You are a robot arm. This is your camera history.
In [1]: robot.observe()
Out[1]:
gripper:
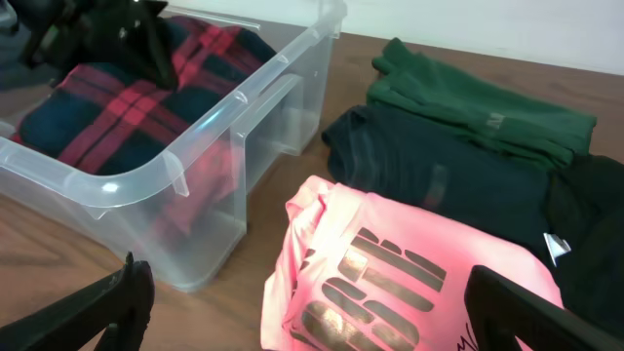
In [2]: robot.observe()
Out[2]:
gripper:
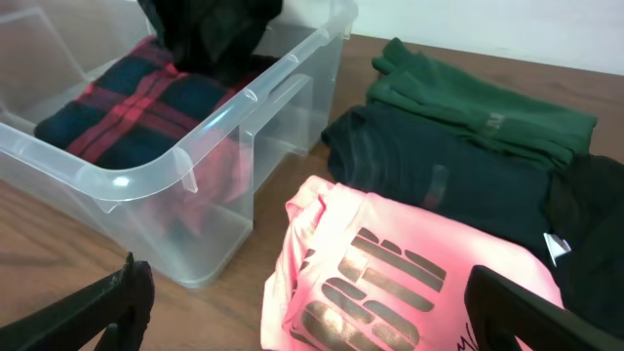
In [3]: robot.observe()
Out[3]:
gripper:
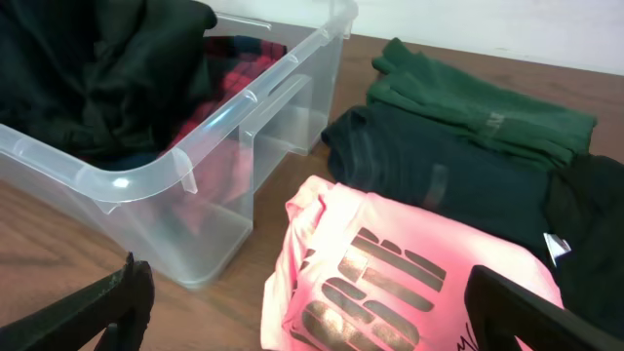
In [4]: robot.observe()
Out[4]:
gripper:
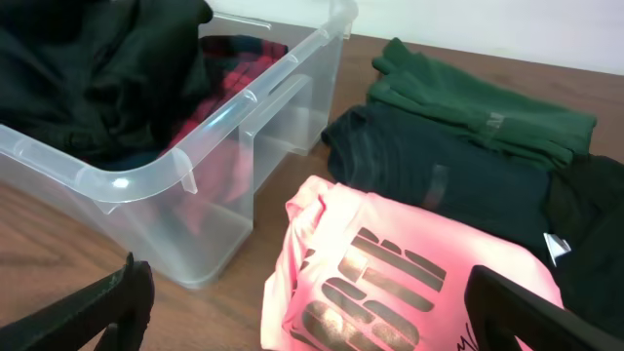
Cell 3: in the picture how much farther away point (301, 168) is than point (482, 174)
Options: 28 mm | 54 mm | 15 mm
54 mm
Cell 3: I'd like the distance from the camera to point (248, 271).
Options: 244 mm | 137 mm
244 mm
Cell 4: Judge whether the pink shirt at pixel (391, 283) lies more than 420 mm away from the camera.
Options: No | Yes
No
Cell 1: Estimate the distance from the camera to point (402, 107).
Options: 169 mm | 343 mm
343 mm
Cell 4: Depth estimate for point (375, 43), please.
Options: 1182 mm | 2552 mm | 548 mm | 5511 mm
548 mm
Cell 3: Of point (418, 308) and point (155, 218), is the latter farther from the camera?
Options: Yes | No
No
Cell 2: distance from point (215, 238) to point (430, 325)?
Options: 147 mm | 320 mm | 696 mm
147 mm
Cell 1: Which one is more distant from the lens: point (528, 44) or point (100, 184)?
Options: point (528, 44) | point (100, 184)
point (528, 44)
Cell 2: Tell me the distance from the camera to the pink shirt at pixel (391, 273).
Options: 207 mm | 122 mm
207 mm
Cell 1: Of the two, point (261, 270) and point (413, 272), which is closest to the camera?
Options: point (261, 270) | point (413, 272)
point (413, 272)
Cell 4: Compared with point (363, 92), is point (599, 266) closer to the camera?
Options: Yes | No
Yes
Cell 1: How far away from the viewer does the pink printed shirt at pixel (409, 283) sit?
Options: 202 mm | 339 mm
202 mm
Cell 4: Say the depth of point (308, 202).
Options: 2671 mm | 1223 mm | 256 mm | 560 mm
256 mm
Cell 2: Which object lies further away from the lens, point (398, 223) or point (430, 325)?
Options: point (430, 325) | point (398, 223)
point (398, 223)
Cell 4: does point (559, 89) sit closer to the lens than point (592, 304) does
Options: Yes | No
No
